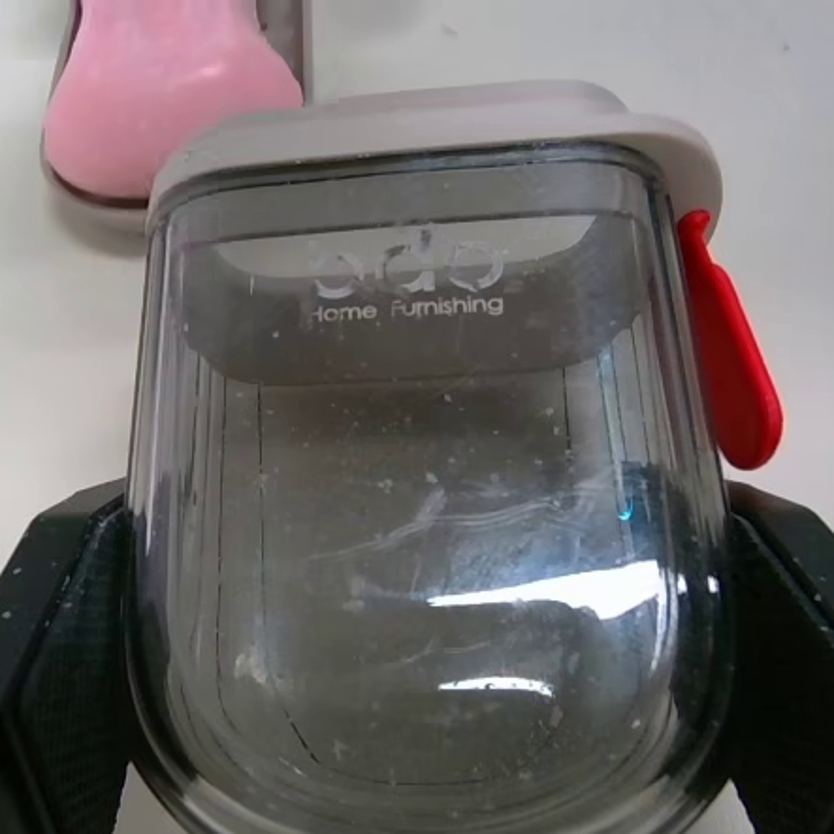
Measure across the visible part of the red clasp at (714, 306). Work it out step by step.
True size ≈ 3.3 cm
Endpoints: (687, 215), (762, 466)
Apparent size = √((762 − 687)² + (466 − 215)²) = 262 px
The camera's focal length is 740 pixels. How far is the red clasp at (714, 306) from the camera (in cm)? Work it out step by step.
Depth = focal length × true size / apparent size = 740 × 3.3 / 262 = 9.3 cm
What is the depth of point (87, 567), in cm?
7.4
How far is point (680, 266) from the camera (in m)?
0.088
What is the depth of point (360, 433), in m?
0.083
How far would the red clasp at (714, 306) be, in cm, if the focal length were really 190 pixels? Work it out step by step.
Depth = focal length × true size / apparent size = 190 × 3.3 / 262 = 2.4 cm
